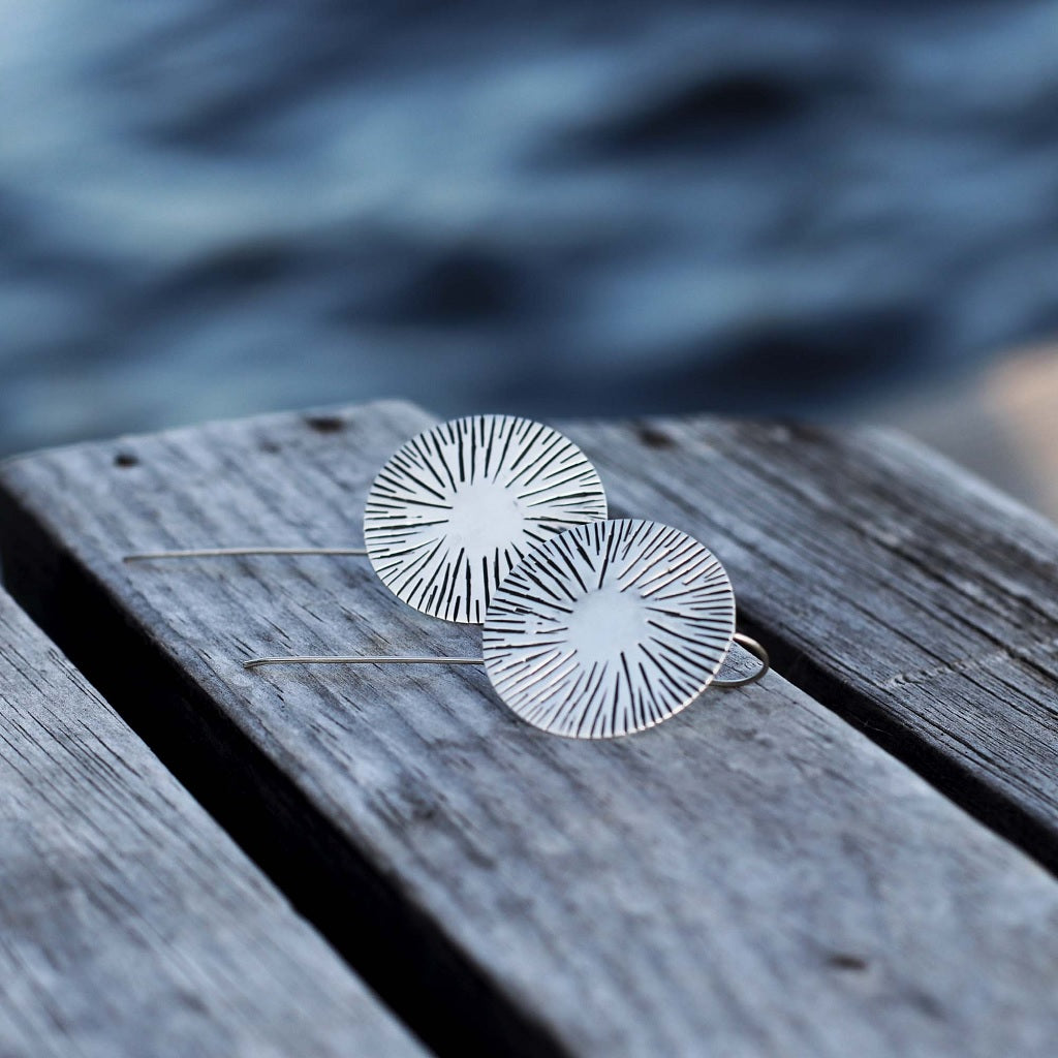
[request] Guess how far the silver earring at column 599, row 628 is from the lens. (Unit: cm) Just the number.
[reply] 28.8
[request] please estimate depth for the long straight ear wire at column 716, row 682
(Unit: cm) Just the number.
[reply] 28.8
[request] What's the camera's distance to the surface at column 331, row 891? (Unit: cm) Just the number.
[reply] 27.0
[request] Give me the range from the camera to the surface at column 252, row 670. (Unit: cm) Just the number.
[reply] 29.6
[request] How far back from the lens is the surface at column 289, row 777? (Unit: cm) Just the number.
[reply] 27.5
[request] Say how far the long straight ear wire at column 716, row 682 is from the silver earring at column 599, row 628. (Unit: cm) Just the number.
[reply] 1.7
[request] Along the viewing direction, how far away is the surface at column 73, row 699? (Unit: cm) Just the number.
[reply] 29.5
[request] What's the distance between the surface at column 252, row 670 and the surface at column 331, row 891? (Unit: cm) Just the number.
[reply] 3.8
